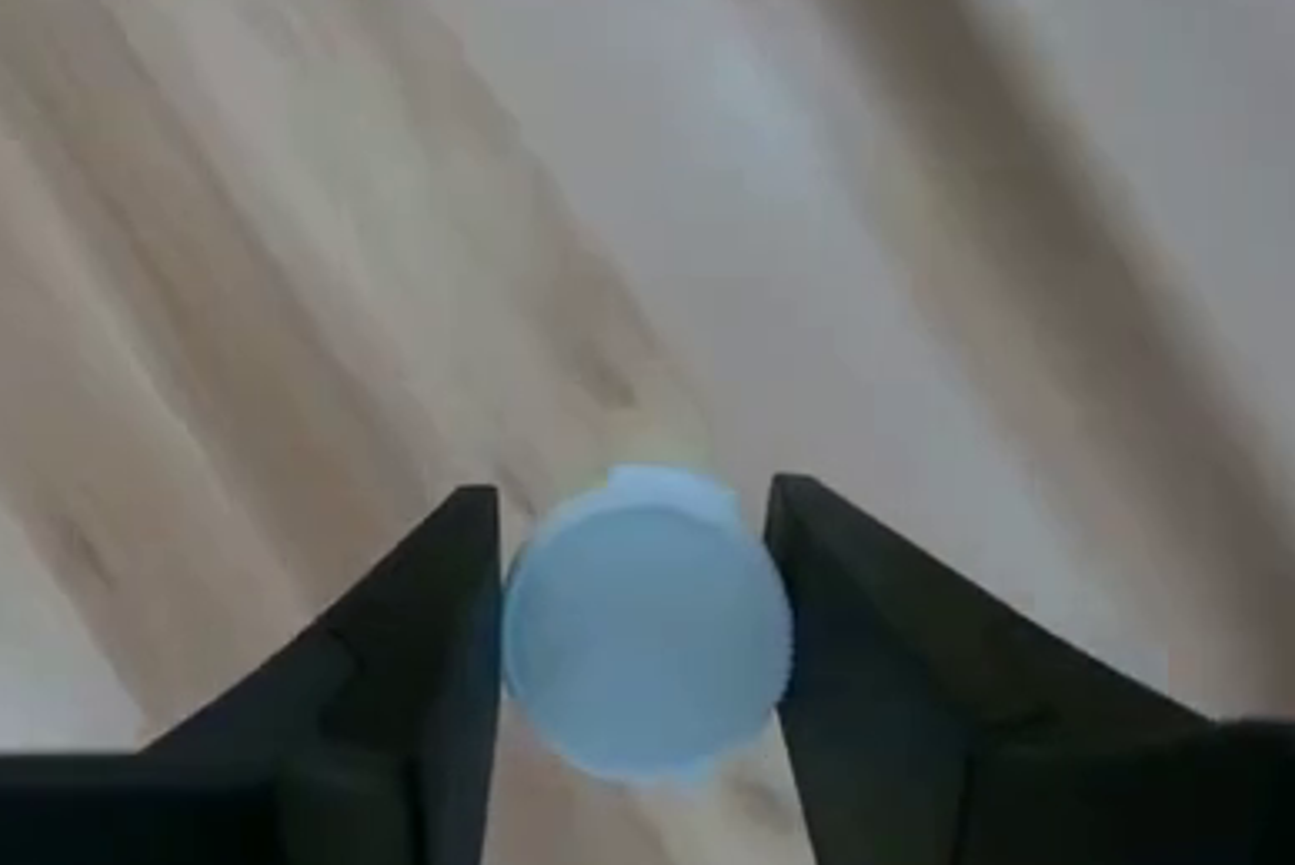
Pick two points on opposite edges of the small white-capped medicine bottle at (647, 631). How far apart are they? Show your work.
True size ≈ 2.7 cm
Edges: (647, 465), (647, 783)
Apparent size = 783 - 465 = 318 px
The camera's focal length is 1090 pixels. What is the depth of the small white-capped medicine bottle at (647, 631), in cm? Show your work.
Distance = focal length · true size / apparent size = 1090 · 2.7 / 318 = 9.3 cm
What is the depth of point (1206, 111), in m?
0.184
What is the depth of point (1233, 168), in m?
0.185
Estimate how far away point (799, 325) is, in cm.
20.0
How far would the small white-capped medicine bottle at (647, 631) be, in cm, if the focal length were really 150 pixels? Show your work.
Distance = focal length · true size / apparent size = 150 · 2.7 / 318 = 1.3 cm
